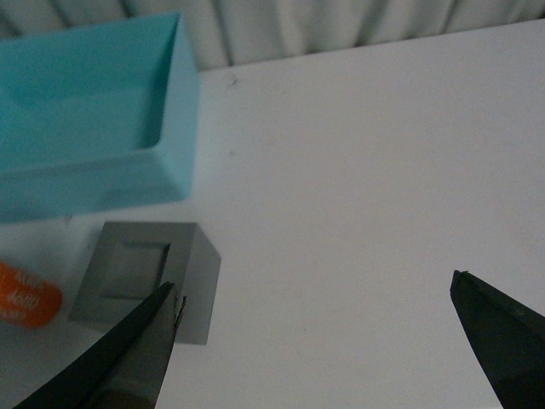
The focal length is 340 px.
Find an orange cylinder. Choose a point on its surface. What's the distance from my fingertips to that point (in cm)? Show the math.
Where the fingertips would meet: pixel (299, 284), depth ≈ 10.0 cm
Orange cylinder: pixel (25, 298), depth ≈ 31.5 cm
Forward = object depth - fingertip depth = 31.5 - 10.0 = 21.5 cm
Right of the fingertips ≈ -24.0 cm
Down from the fingertips ≈ 6.2 cm
Distance = √(forward² + right² + down²) = √(21.5² + (-24.0)² + 6.2²) = 32.8 cm
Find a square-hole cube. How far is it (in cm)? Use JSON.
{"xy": [146, 276], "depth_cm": 28.4}
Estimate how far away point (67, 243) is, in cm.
39.9
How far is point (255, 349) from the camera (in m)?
0.311
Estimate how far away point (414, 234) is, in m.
0.347
